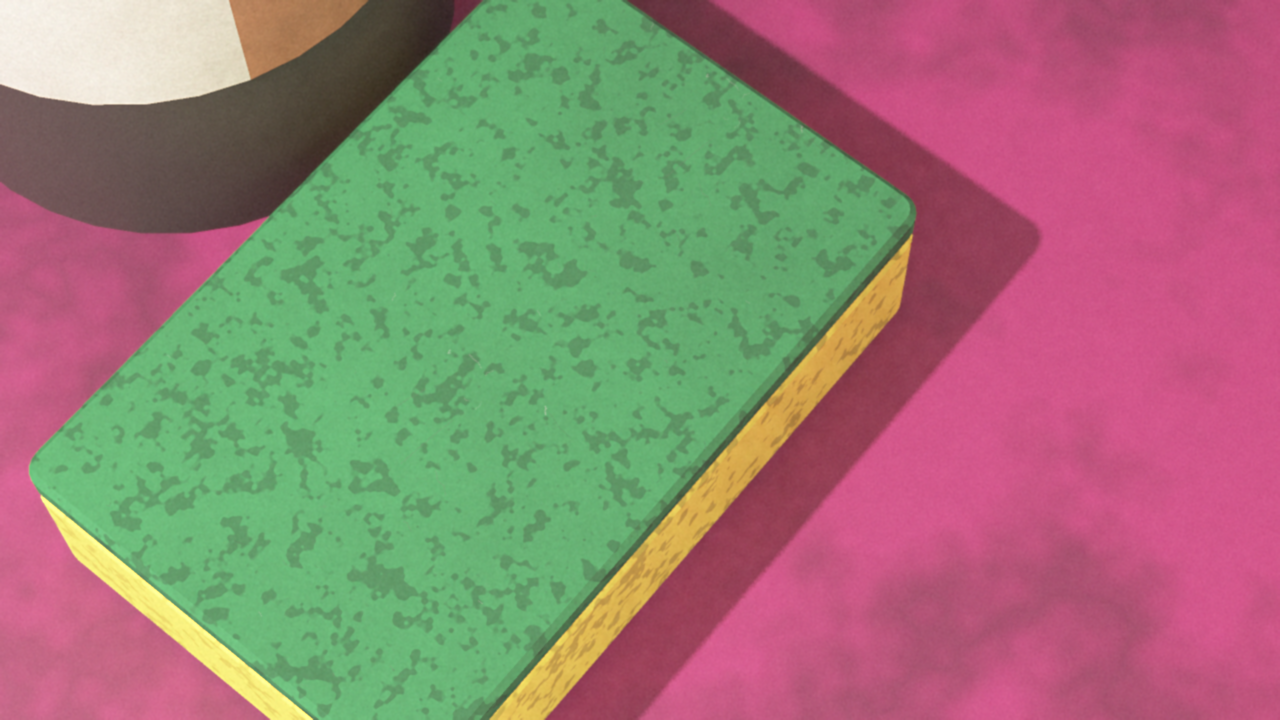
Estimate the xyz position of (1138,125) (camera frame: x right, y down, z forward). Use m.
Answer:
(0.079, -0.037, 0.421)

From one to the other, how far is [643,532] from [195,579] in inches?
2.39

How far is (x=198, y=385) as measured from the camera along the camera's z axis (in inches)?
14.51

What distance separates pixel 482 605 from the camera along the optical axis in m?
0.354

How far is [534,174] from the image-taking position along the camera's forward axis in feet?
1.253

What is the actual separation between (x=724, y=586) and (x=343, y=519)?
0.061 m

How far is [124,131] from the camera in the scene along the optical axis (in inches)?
15.16

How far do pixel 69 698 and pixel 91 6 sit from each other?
101mm

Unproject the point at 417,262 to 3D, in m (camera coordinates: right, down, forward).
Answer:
(-0.032, -0.014, 0.376)

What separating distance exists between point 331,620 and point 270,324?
0.045 metres

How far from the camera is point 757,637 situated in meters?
0.385

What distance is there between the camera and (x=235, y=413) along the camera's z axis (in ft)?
1.203

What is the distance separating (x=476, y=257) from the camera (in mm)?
376

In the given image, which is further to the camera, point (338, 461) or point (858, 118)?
point (858, 118)

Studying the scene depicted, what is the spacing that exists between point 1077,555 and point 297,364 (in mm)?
118

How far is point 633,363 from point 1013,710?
7.5cm

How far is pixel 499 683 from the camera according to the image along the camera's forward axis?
35.0 centimetres

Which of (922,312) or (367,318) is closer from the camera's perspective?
(367,318)

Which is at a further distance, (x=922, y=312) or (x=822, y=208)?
(x=922, y=312)

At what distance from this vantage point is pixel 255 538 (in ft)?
1.177

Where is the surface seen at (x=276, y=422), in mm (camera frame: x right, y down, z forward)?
(-50, 9, 366)
